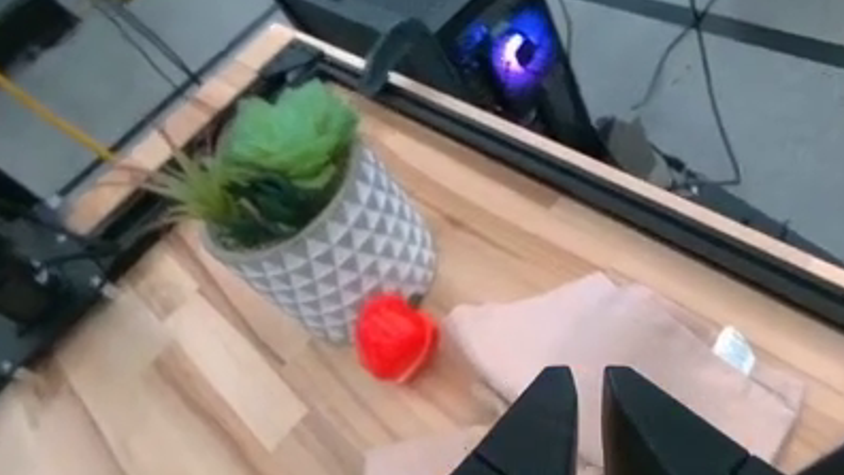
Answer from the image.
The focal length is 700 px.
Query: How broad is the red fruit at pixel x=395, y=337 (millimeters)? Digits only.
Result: 64
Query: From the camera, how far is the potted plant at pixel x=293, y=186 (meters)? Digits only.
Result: 0.447
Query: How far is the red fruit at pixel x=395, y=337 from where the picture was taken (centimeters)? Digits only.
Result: 48.2
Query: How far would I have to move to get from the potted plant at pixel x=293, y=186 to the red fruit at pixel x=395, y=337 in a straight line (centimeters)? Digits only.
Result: 12.1
